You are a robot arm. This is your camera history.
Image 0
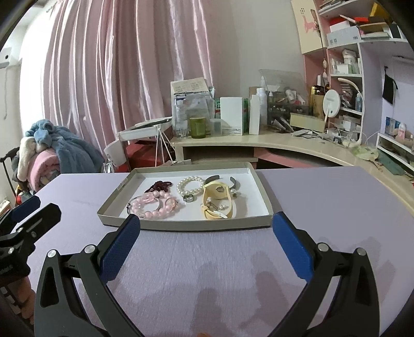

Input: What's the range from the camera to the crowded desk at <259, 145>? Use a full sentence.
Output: From the lens, the crowded desk at <259, 145> is about 65.5 cm away.
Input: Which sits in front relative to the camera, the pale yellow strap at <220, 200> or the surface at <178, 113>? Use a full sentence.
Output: Between the surface at <178, 113> and the pale yellow strap at <220, 200>, the nearer to the camera turns out to be the pale yellow strap at <220, 200>.
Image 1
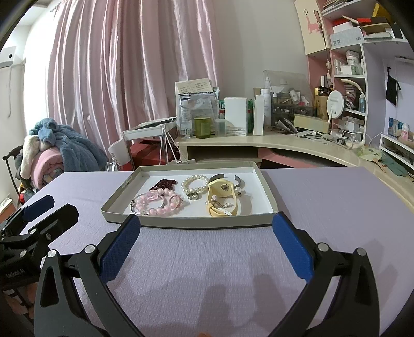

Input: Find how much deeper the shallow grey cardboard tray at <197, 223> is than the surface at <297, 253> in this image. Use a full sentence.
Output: Depth-wise, the shallow grey cardboard tray at <197, 223> exceeds the surface at <297, 253> by 15.1 cm.
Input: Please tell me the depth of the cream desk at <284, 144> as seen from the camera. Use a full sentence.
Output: The camera sees the cream desk at <284, 144> at a depth of 61.6 cm.
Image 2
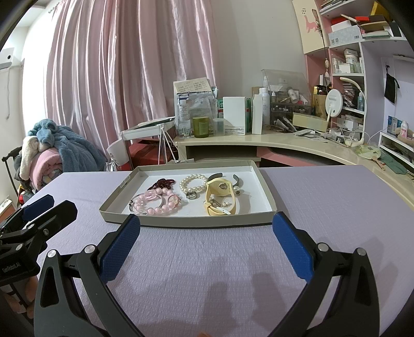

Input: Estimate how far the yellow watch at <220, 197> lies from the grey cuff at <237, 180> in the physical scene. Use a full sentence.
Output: Taking depth into account, the grey cuff at <237, 180> and the yellow watch at <220, 197> are 6.5 cm apart.
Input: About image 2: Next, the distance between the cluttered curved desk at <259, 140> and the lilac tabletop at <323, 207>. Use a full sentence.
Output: Between the cluttered curved desk at <259, 140> and the lilac tabletop at <323, 207>, the distance is 49.0 cm.
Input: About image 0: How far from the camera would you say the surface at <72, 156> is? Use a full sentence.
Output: The surface at <72, 156> sits 75.7 cm from the camera.
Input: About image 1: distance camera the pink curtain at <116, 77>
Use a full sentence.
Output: Measured from the camera, the pink curtain at <116, 77> is 80.6 cm away.
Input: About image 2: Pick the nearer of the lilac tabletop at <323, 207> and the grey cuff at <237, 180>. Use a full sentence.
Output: Between the lilac tabletop at <323, 207> and the grey cuff at <237, 180>, the one more in the foreground is the lilac tabletop.
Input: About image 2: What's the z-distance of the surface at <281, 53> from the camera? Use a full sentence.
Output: The camera sees the surface at <281, 53> at a depth of 81.9 cm.
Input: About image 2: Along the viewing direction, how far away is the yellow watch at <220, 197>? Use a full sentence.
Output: The yellow watch at <220, 197> has a depth from the camera of 29.6 cm.
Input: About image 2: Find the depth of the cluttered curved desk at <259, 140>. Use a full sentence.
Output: The cluttered curved desk at <259, 140> has a depth from the camera of 67.6 cm.
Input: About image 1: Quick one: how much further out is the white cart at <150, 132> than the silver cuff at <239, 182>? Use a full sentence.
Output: Subtracting the depth of the silver cuff at <239, 182> from that of the white cart at <150, 132> gives 31.9 cm.
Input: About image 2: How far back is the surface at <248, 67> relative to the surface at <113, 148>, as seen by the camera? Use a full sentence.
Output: The additional distance from the camera to the surface at <248, 67>, beyond the surface at <113, 148>, is 27.1 cm.
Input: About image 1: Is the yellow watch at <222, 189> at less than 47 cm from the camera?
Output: Yes
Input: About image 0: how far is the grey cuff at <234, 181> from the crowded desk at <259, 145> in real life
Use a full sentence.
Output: The 3D distance between the crowded desk at <259, 145> and the grey cuff at <234, 181> comes to 38.1 cm.
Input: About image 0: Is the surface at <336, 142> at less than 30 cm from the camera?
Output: No
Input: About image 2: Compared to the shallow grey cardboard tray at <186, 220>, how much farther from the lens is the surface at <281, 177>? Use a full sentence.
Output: The surface at <281, 177> is farther from the camera than the shallow grey cardboard tray at <186, 220> by 12.4 cm.
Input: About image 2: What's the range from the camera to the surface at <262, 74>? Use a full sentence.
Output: From where the picture was taken, the surface at <262, 74> is about 89.4 cm away.
